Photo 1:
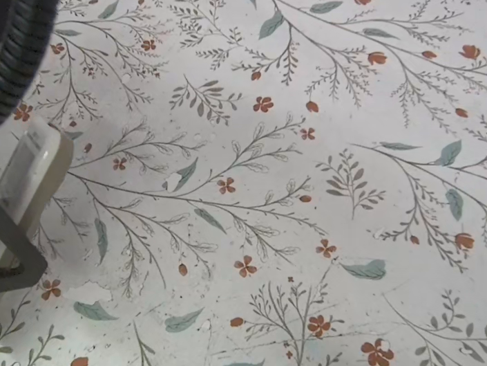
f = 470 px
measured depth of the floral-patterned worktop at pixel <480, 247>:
0.311 meters
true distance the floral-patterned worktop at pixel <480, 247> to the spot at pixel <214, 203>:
0.177 meters
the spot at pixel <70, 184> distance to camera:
0.348 meters
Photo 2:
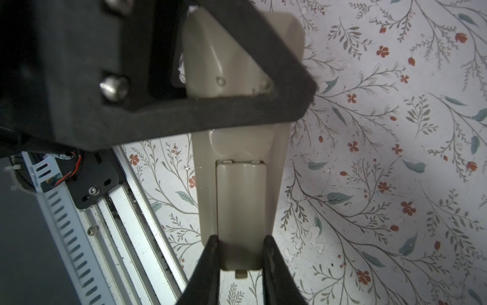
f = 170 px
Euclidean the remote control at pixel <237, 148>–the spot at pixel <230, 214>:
0.029 meters
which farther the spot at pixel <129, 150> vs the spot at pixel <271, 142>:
the spot at pixel <129, 150>
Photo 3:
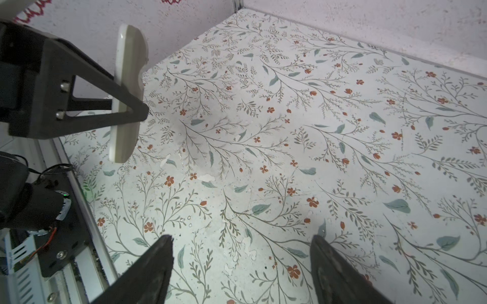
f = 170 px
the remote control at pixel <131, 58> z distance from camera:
0.156 meters
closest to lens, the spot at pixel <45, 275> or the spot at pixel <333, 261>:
the spot at pixel <333, 261>
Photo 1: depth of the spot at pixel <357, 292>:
0.296 meters
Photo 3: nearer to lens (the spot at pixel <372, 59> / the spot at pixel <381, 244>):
the spot at pixel <381, 244>
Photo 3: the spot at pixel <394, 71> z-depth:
0.391 meters
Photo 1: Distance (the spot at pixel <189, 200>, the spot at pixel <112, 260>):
0.068 meters
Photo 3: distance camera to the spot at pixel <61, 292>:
0.250 meters
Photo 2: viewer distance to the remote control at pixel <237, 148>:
0.077 meters
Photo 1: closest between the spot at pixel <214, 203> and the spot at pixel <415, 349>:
the spot at pixel <415, 349>
